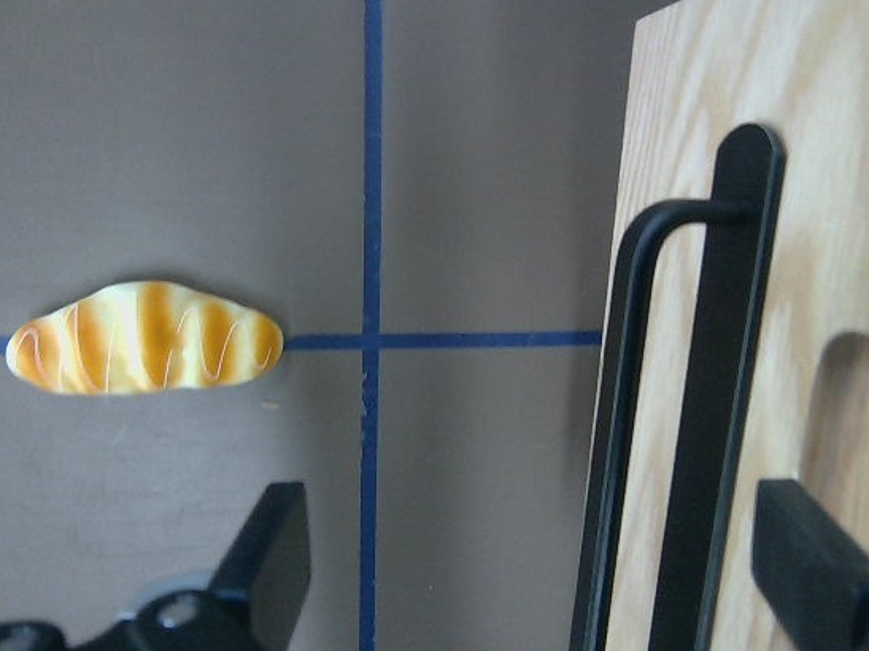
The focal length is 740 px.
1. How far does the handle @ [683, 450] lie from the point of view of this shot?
~22.3 centimetres
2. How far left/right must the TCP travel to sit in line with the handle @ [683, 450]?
right by 4.9 centimetres
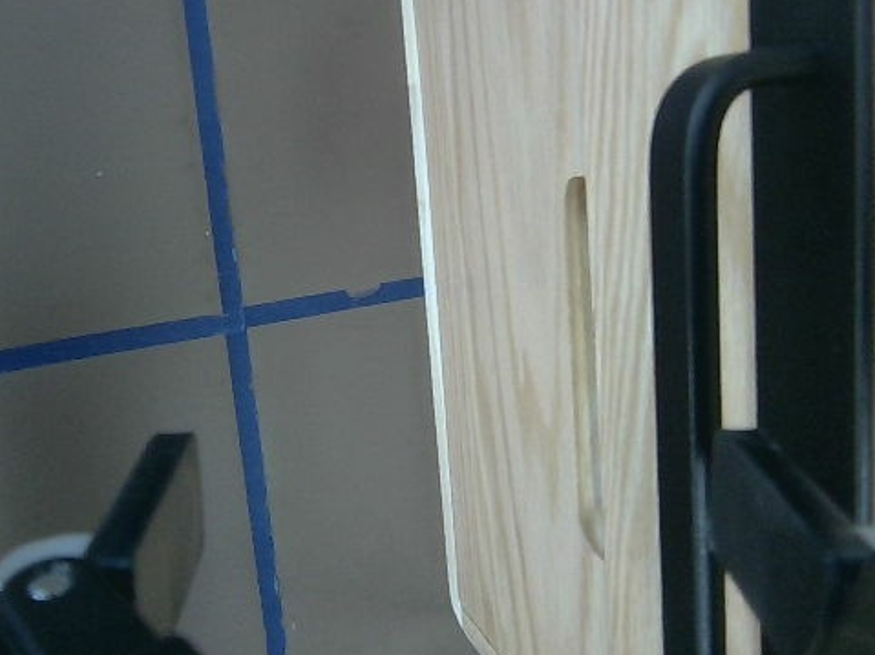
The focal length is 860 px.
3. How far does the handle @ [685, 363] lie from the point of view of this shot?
~15.7 centimetres
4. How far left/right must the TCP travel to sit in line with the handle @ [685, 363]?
right by 4.2 centimetres
